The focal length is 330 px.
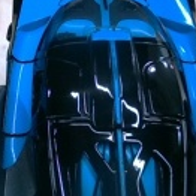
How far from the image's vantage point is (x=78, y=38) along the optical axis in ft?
0.281

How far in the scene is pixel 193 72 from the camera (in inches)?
3.51

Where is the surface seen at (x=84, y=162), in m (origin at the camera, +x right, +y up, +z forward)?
(-0.003, -0.015, 0.076)

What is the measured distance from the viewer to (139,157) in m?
0.077

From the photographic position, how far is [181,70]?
8.8cm

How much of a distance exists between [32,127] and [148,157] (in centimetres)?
2.9

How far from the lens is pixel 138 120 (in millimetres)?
79

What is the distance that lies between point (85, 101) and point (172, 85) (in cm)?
2.3

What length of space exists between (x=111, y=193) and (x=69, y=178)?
1.0 centimetres

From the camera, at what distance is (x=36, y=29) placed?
0.090 m

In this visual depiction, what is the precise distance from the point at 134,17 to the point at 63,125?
0.118ft

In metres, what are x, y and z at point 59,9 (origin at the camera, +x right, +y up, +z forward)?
(-0.011, 0.025, 0.092)

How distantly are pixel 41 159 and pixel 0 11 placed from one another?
0.504 feet

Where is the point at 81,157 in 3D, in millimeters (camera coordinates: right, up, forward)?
(-4, -14, 76)

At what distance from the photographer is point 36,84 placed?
0.084 meters

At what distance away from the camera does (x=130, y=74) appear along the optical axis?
8.2 centimetres

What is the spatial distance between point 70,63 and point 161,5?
0.034m

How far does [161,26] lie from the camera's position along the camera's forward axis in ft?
0.299
